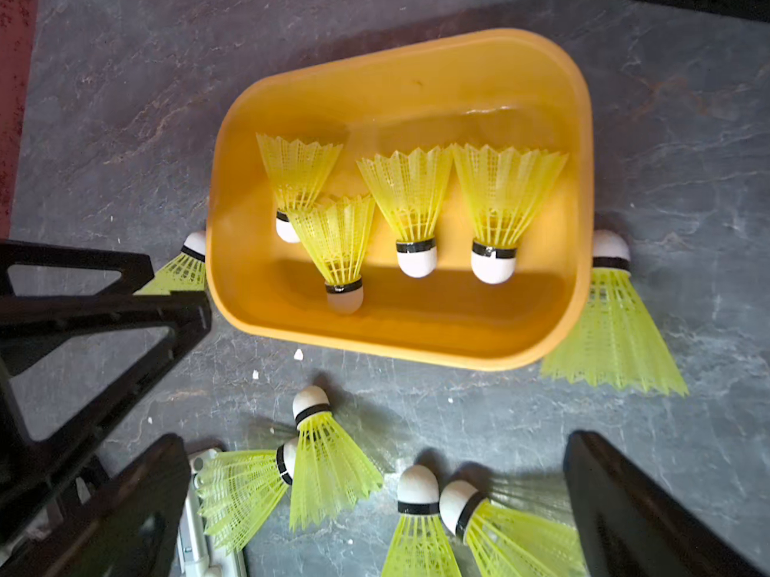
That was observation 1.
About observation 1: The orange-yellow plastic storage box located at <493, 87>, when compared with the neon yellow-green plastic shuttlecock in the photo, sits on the right.
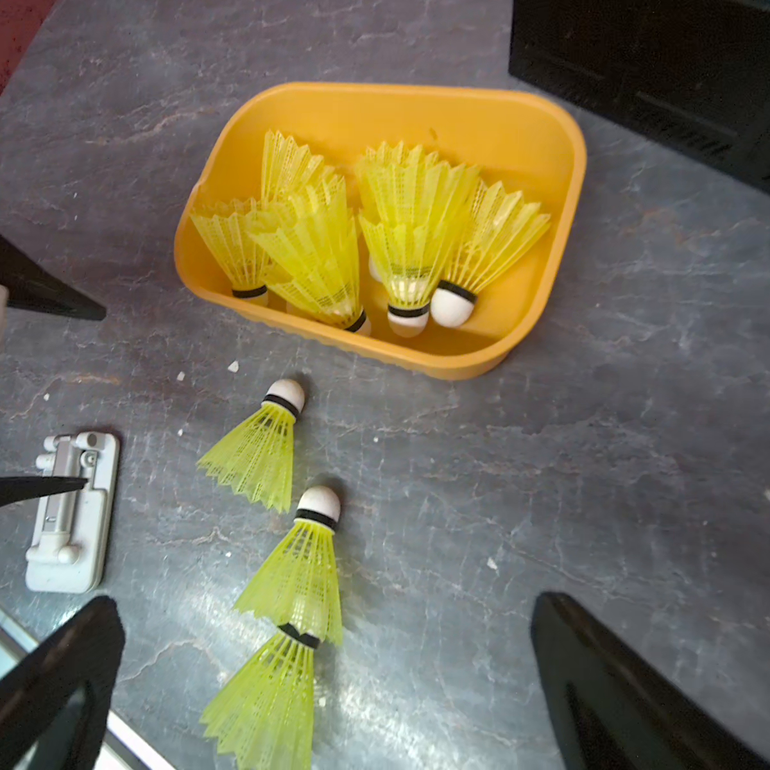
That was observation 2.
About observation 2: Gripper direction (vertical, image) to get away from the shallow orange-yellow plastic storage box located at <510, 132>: down.
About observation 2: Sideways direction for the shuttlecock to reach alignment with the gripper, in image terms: left.
